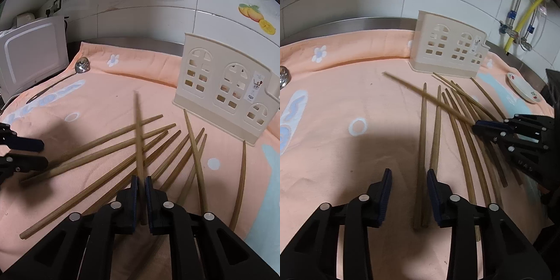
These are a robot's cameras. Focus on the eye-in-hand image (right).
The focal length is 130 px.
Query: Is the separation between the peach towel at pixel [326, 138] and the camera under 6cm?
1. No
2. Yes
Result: 1
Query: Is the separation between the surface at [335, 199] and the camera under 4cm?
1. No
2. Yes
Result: 1
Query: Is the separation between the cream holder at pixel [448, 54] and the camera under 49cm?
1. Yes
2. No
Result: 1
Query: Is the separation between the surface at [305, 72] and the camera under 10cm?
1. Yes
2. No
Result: 2
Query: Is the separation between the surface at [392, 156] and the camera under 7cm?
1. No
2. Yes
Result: 1
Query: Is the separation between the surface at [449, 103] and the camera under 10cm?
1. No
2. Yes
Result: 1
